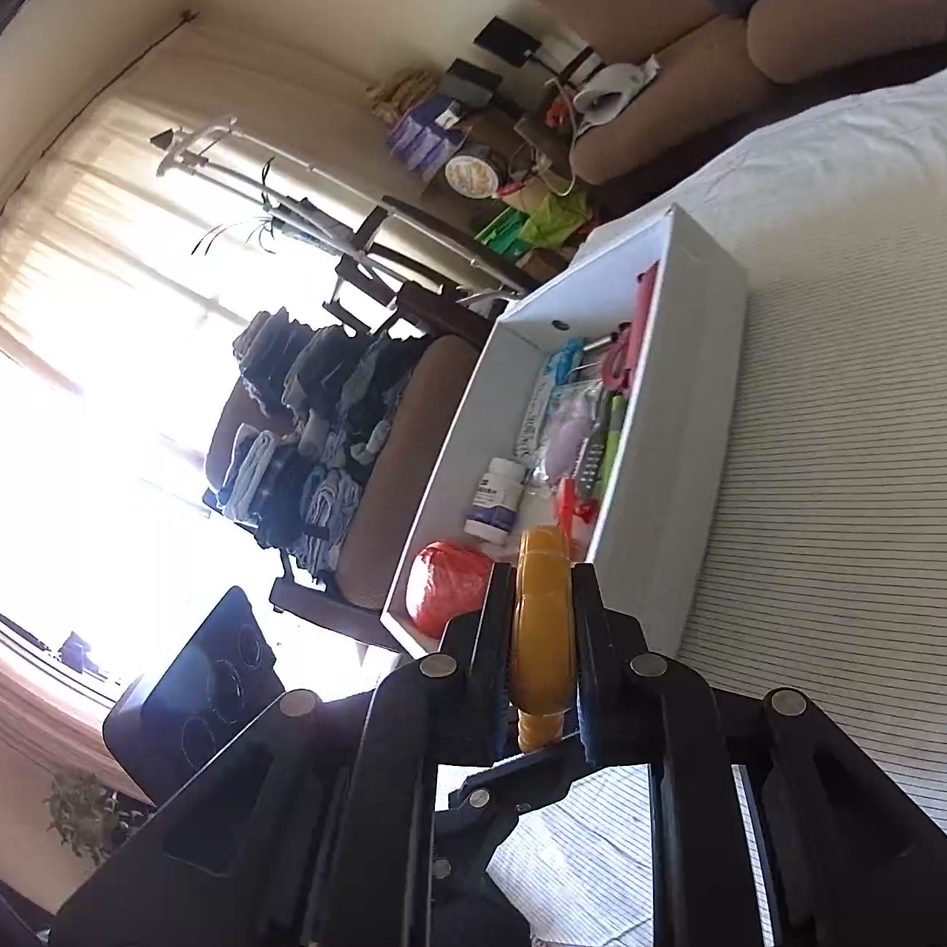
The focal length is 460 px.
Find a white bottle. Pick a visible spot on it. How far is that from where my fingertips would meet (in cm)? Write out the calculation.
Where the fingertips would meet: at (541, 589), depth ≈ 12.9 cm
White bottle: at (490, 516), depth ≈ 49.7 cm
Forward = object depth - fingertip depth = 49.7 - 12.9 = 36.8 cm
Right of the fingertips ≈ -5.3 cm
Down from the fingertips ≈ 2.2 cm
Straight-line distance = sqrt(forward^2 + right^2 + down^2) = sqrt(36.8^2 + (-5.3)^2 + 2.2^2) = 37.2 cm
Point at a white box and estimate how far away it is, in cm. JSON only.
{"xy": [660, 496], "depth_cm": 27.0}
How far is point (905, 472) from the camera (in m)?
0.198
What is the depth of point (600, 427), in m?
0.422
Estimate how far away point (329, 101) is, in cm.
141.6
